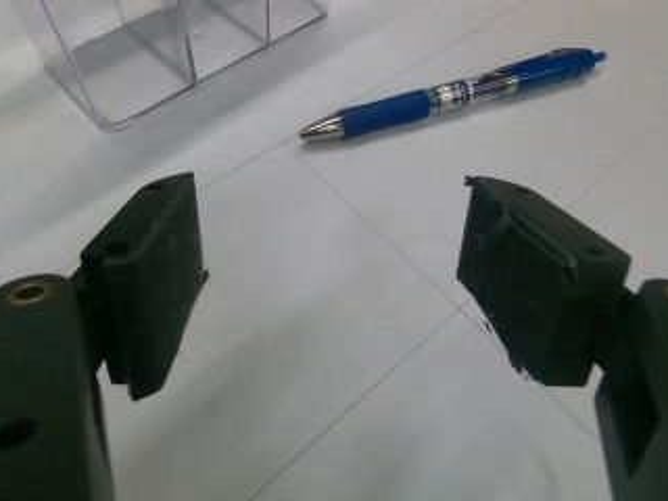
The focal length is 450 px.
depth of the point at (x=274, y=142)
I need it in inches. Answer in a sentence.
Along the camera's viewing axis, the point at (x=274, y=142) is 7.1 inches out.
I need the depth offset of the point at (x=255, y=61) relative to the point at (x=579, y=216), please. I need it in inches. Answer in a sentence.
The depth gap between the point at (x=579, y=216) and the farther point at (x=255, y=61) is 1.3 inches.
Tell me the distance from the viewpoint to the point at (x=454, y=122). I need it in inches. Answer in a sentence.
Relative to the camera, the point at (x=454, y=122) sits at a depth of 7.7 inches.
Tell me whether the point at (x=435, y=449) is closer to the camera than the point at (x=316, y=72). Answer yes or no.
Yes.
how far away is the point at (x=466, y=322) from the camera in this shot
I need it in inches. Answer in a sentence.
The distance between the lens and the point at (x=466, y=322) is 5.8 inches.
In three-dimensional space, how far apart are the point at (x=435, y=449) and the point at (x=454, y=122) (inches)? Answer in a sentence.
The segment joining the point at (x=435, y=449) and the point at (x=454, y=122) has a length of 5.1 inches.
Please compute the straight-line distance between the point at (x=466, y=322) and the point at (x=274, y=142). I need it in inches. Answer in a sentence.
The direct distance between the point at (x=466, y=322) and the point at (x=274, y=142) works out to 3.9 inches.
